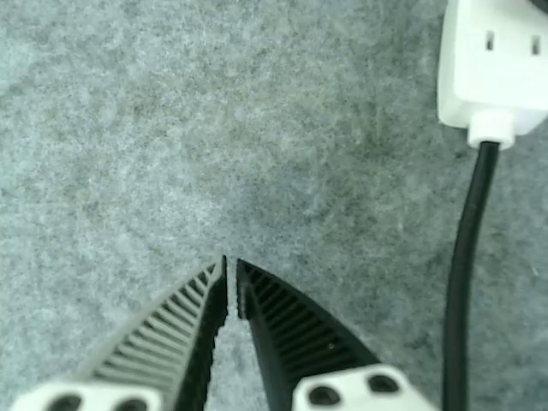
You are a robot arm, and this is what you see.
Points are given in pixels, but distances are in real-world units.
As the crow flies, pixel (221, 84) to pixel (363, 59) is four centimetres.
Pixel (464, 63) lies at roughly ten centimetres from the camera.
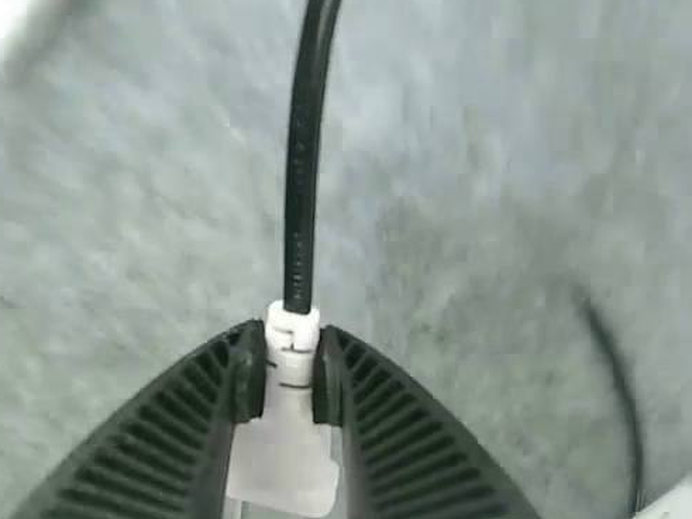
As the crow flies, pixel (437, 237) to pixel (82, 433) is thirteen centimetres.
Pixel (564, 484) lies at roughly twenty-four centimetres from the camera.
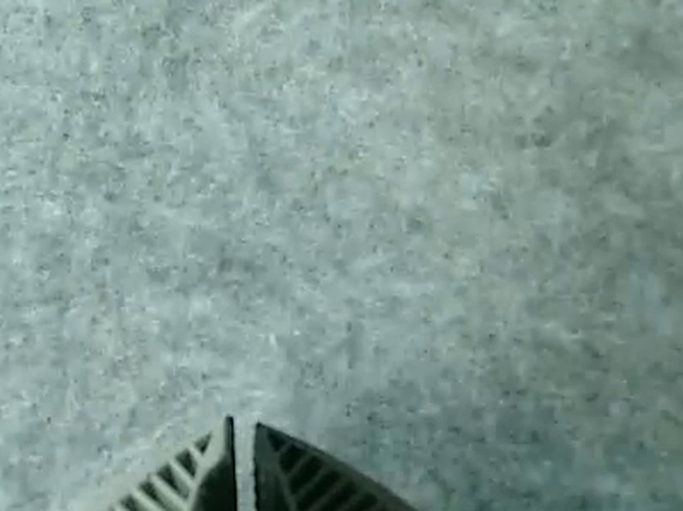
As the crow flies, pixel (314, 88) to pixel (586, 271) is six centimetres.
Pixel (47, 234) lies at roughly fifteen centimetres from the camera.
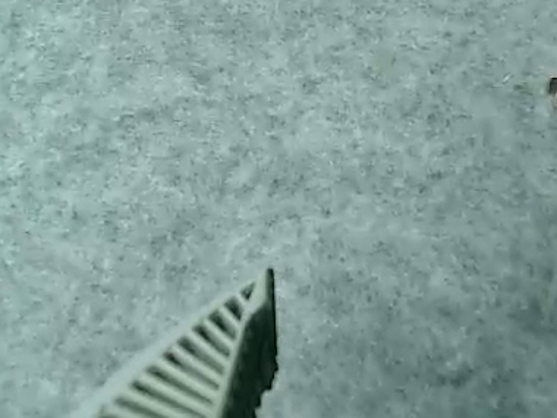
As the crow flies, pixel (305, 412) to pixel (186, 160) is seven centimetres.
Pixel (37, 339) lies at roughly seventeen centimetres from the camera.
